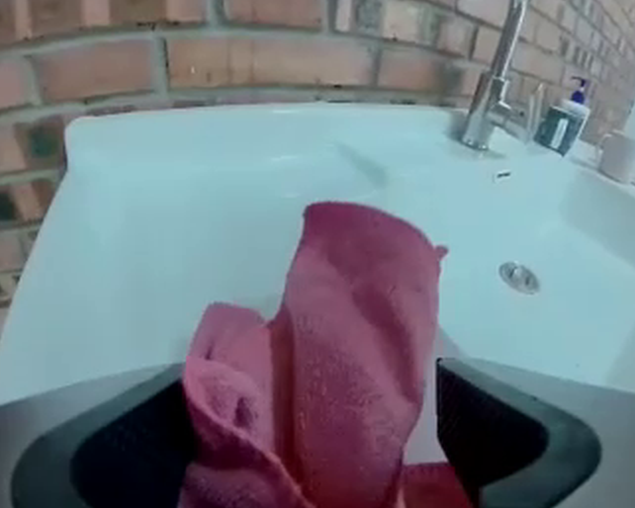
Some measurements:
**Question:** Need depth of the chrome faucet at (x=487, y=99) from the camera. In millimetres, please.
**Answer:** 352 mm

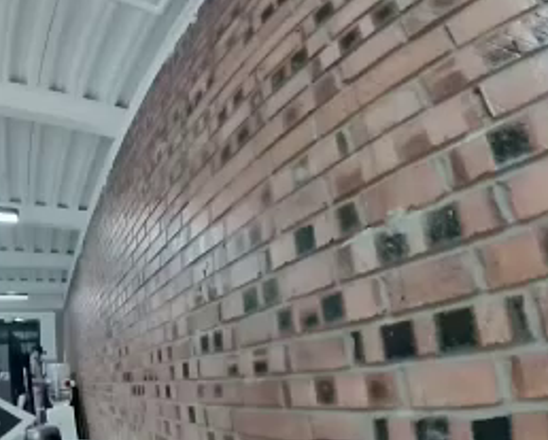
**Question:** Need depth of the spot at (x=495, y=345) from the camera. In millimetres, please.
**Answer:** 261 mm

